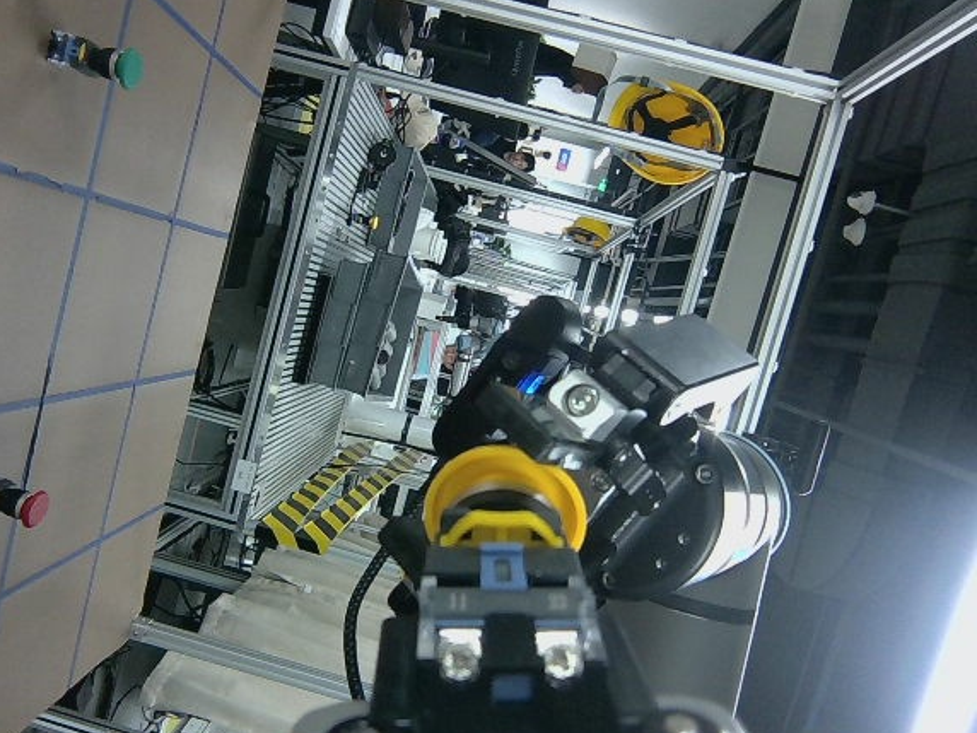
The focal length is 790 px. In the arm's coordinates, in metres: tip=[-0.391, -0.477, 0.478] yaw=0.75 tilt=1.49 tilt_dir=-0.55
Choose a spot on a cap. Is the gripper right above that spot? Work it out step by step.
Cap: pixel (503, 494)
Spot straight below the gripper: left of the picture
Offset right in the picture ≈ 0.034 m
Offset up in the picture ≈ -0.024 m
Picture right, in the arm's axes = (cos(yaw), sin(yaw)) = (cos(0.75), sin(0.75)) = (0.732, 0.682)
Picture up, in the arm's axes = (-sin(yaw), cos(yaw)) = (-0.682, 0.732)
Move = offset right × picture right + offset up × picture up = 0.034 × (0.732, 0.682) + (-0.024) × (-0.682, 0.732) = (0.041, 0.006) m
Goal = tip + move = (-0.391, -0.477) + (0.041, 0.006) = (-0.350, -0.471) m
Distance to move = √(0.041² + 0.006²) = 0.041 m
Lined up (within 0.02 m)? 0.041 ≥ 0.02, so no
